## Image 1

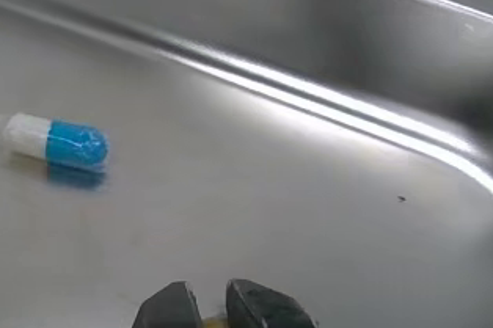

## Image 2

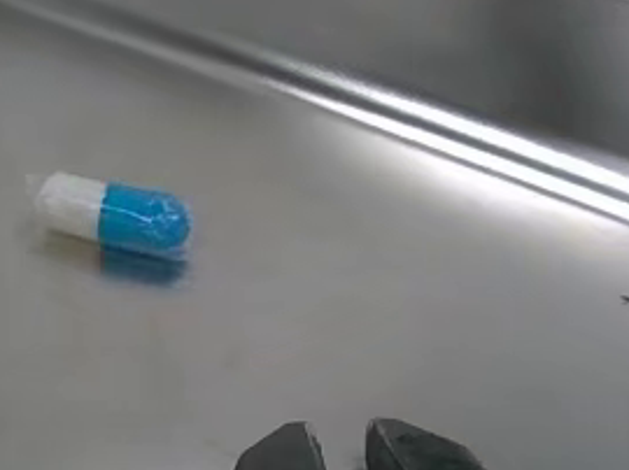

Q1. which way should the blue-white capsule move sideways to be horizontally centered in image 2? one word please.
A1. Right

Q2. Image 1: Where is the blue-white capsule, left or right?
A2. Left

